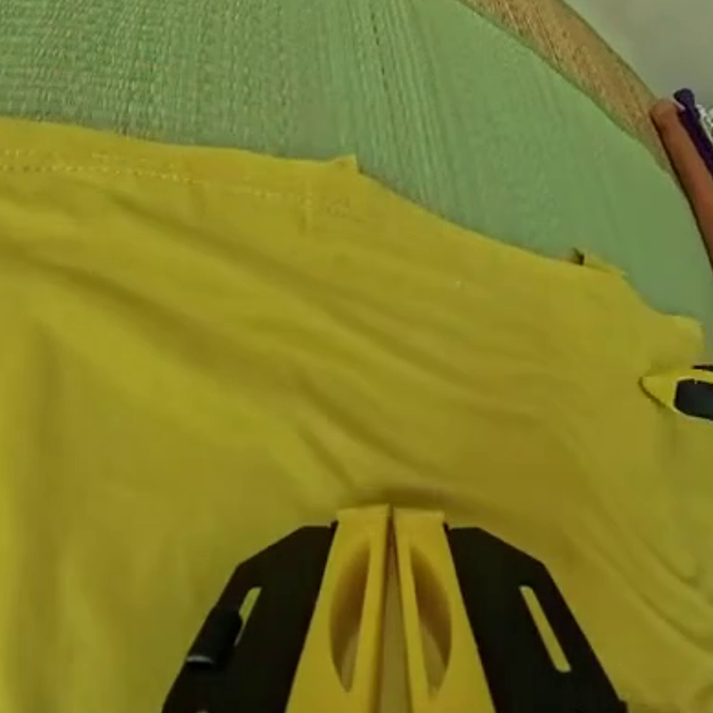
| deeper object, the surface at [449, 309] vs the surface at [241, 188] | surface at [449, 309] |
| direct distance the surface at [423, 495]–the surface at [506, 441] (cm) | 11.1 |
| direct distance the surface at [449, 309]–the surface at [416, 204] (cm) | 12.8 |
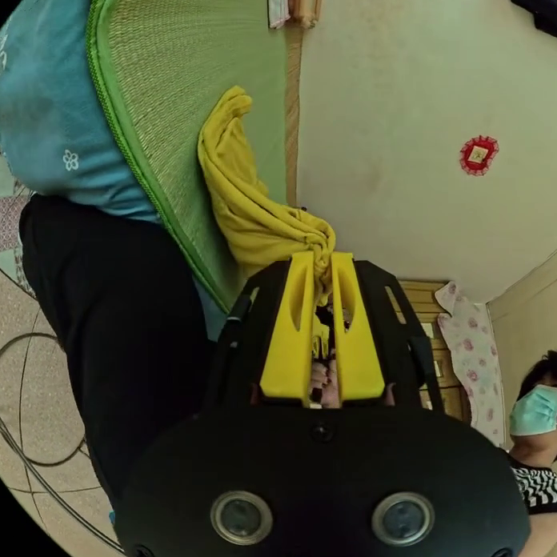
| deeper object, the surface at [496, 243] vs the surface at [501, 136] | surface at [496, 243] |
| direct distance the surface at [311, 123]–the surface at [486, 422] (cm) | 419.8 |
| direct distance the surface at [496, 243]–the surface at [362, 134] (cm) | 234.8 |
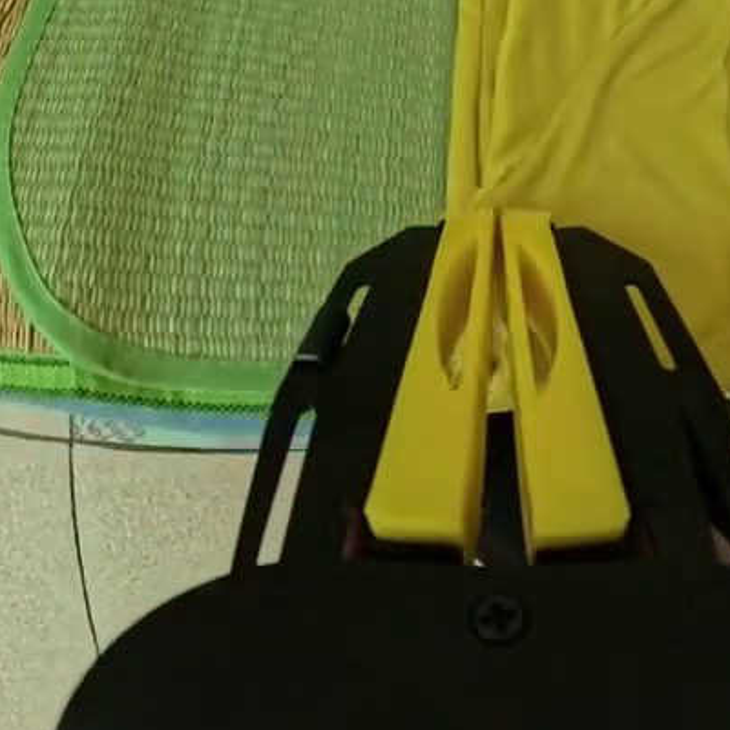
| deeper object, the surface at [707, 79] vs the surface at [185, 457] | surface at [185, 457] |
| direct distance the surface at [37, 261]–the surface at [185, 457] (cm) | 104.3 |
| direct distance the surface at [719, 108]–the surface at [307, 145] (cm) | 46.1 |
